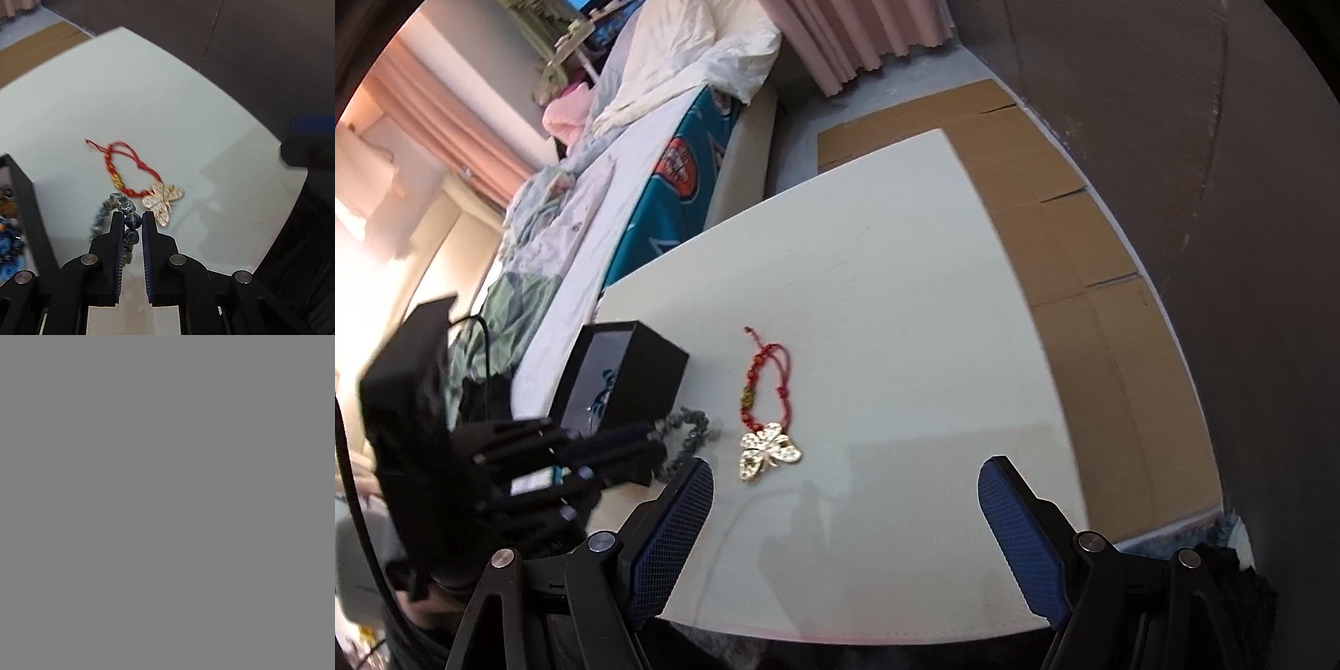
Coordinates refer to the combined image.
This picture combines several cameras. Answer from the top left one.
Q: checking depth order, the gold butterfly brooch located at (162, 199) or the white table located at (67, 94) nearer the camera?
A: The gold butterfly brooch
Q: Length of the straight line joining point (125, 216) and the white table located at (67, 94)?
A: 17.9 centimetres
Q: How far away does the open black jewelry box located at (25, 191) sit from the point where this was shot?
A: 13.9 centimetres
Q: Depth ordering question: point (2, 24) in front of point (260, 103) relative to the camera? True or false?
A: False
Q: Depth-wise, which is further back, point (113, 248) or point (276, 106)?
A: Point (276, 106)
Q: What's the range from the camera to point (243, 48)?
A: 52.8 centimetres
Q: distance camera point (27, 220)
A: 12.0 centimetres
